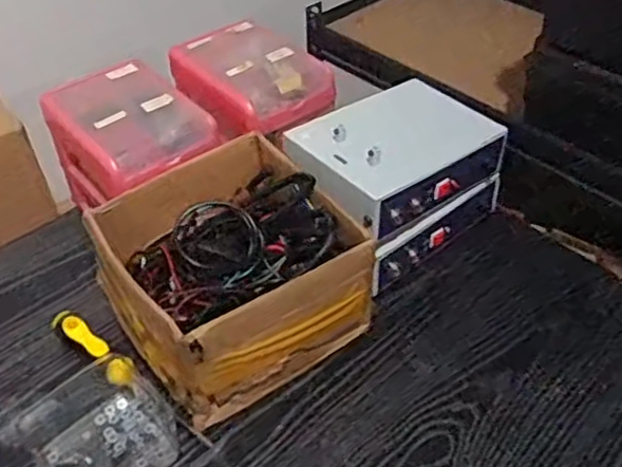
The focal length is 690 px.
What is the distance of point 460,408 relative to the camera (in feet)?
2.18

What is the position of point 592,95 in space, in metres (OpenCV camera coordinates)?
(0.311, -0.152, 0.739)

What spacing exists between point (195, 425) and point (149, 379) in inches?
2.63

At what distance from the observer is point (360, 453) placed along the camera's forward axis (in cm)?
63.0

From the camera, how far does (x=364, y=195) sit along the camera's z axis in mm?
666

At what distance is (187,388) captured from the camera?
2.033 feet

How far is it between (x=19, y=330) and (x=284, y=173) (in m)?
0.32

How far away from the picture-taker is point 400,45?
104.1 cm

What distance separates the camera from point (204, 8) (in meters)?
1.29

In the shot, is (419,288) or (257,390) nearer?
(257,390)

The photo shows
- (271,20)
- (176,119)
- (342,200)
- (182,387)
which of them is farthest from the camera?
(271,20)

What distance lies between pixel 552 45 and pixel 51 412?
2.095ft

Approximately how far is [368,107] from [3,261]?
0.45 meters

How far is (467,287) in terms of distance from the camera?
776 mm

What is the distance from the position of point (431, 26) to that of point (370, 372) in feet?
1.86

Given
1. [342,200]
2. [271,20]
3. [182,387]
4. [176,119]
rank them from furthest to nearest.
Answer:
1. [271,20]
2. [176,119]
3. [342,200]
4. [182,387]

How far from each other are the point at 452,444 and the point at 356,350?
125 millimetres

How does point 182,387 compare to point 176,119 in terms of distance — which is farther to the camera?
point 176,119

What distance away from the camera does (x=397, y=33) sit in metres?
1.03

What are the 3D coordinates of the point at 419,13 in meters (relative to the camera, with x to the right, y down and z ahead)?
(0.164, -0.332, 1.009)

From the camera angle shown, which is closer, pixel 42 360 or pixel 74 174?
pixel 42 360

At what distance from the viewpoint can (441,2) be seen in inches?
39.17

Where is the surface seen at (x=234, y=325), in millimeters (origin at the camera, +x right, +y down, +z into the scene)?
(-63, 76, 588)
